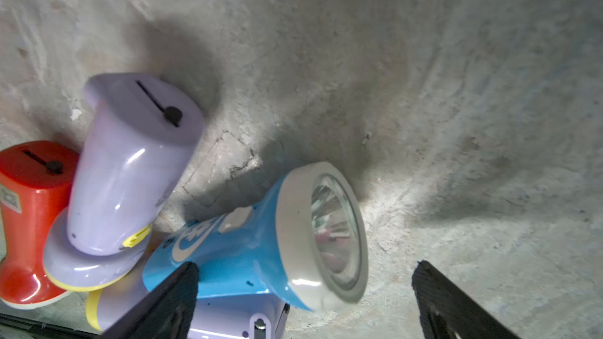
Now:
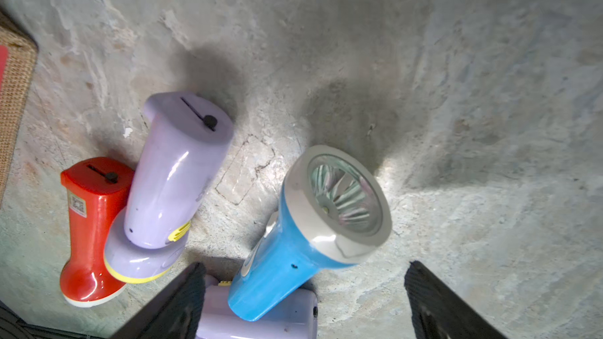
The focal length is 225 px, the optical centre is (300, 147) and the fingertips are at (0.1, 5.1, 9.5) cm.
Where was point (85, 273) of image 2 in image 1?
[24, 274]
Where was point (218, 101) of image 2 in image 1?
[186, 88]
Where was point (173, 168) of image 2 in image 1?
[123, 170]
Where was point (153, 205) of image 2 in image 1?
[100, 209]
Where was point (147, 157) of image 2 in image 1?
[89, 155]
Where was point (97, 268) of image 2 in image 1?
[39, 269]
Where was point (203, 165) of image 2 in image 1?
[163, 167]
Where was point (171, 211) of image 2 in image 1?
[124, 216]
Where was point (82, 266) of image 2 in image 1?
[20, 267]
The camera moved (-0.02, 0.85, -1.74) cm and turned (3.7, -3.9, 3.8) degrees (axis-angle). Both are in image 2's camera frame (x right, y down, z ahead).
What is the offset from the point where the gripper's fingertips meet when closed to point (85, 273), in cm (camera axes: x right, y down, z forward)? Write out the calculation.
Same point in image 1: (24, 274)
Lens distortion: small
Corrected for the turn = (24, 274) rotated by (-3.7, 3.9, -3.8) degrees = (58, 300)
Disparity in x = 58 - 85 = -27 px
Pixels from centre = 58 - 300 = -242 px
Depth = (focal length · move right - pixels from centre · move ahead) / disparity = (225 · (-0.02) - (-242) · (-1.74)) / (-27) = (-4.5 - 421.08) / (-27) = -425.58 / (-27) = 15.8 cm
Right of the camera ≈ -15.2 cm
Down from the camera ≈ 8.3 cm
From the fingertips = (right, down, depth) - fingertips = (-15.2, 8.3, 15.8) - (0.1, 5.1, 9.5) = (-15.3, 3.2, 6.3) cm
Between the fingers? no
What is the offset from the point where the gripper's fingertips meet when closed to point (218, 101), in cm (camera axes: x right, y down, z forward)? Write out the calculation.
Same point in image 1: (186, 88)
Lens distortion: small
Corrected for the turn = (186, 88) rotated by (-3.7, 3.9, -3.8) degrees = (203, 112)
Disparity in x = 203 - 218 = -15 px
Pixels from centre = 203 - 300 = -97 px
Depth = (focal length · move right - pixels from centre · move ahead) / disparity = (225 · (-0.02) - (-97) · (-1.74)) / (-15) = (-4.5 - 168.78) / (-15) = -173.28 / (-15) = 11.6 cm
Right of the camera ≈ -4.3 cm
Down from the camera ≈ -2.2 cm
From the fingertips = (right, down, depth) - fingertips = (-4.3, -2.2, 11.6) - (0.1, 5.1, 9.5) = (-4.4, -7.3, 2.1) cm
Between the fingers? no
